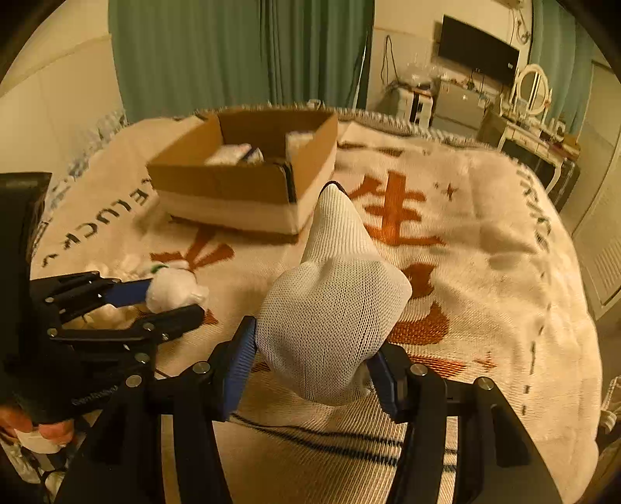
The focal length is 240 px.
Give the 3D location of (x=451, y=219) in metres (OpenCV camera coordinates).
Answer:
(0.188, -0.054, 0.275)

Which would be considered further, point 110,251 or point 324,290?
point 110,251

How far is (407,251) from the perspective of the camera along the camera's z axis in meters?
0.274

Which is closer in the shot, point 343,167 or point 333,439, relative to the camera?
point 333,439

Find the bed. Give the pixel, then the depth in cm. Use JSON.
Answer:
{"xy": [259, 265], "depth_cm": 26.4}

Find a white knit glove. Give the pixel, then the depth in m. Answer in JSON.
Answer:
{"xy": [336, 302], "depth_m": 0.099}

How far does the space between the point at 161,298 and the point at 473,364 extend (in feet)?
0.699

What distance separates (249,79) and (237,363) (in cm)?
208.1

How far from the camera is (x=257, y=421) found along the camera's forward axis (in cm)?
14.7

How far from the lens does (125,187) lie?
0.363 m

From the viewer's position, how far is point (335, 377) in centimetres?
9.1

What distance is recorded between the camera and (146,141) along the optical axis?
425 millimetres

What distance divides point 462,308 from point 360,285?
107mm

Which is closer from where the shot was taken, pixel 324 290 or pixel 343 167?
pixel 324 290

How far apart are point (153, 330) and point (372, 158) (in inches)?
15.55

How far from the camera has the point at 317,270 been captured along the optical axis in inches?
4.53

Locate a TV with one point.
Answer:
(477, 49)

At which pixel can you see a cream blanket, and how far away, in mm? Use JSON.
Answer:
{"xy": [485, 271], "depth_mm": 188}

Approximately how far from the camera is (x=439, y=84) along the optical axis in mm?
1148

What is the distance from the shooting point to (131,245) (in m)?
0.308

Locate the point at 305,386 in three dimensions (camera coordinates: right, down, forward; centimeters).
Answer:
(-0.2, 5.6, 9.5)
